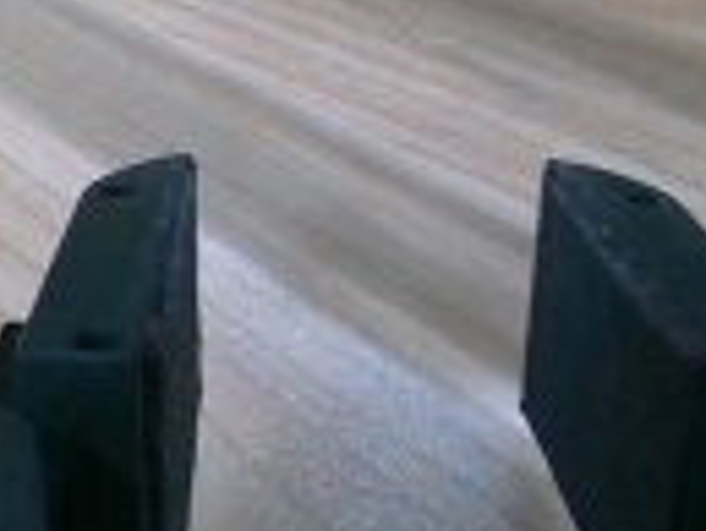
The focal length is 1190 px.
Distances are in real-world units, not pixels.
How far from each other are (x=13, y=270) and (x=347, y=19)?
5.2cm

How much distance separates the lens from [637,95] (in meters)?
0.141

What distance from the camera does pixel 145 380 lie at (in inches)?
2.82

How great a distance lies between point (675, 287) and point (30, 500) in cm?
4.3

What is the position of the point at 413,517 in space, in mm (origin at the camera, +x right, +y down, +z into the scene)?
(6, 24, 116)

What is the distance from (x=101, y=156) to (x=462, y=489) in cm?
5.8

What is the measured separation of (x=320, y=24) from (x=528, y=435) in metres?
0.060

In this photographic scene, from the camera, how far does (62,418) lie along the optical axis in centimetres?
7.0

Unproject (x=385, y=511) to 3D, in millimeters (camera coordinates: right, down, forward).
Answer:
(3, 24, 116)

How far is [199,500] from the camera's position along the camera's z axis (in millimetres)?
117

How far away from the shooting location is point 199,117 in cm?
14.3

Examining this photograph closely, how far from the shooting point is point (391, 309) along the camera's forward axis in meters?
0.128

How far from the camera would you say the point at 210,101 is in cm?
14.4

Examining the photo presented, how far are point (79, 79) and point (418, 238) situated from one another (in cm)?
4.9

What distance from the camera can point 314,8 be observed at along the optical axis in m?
0.152

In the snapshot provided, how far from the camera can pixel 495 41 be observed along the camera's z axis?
0.147 metres

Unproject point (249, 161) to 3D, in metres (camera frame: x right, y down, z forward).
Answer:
(-0.012, -0.012, 0.139)

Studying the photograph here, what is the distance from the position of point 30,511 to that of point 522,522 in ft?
0.211
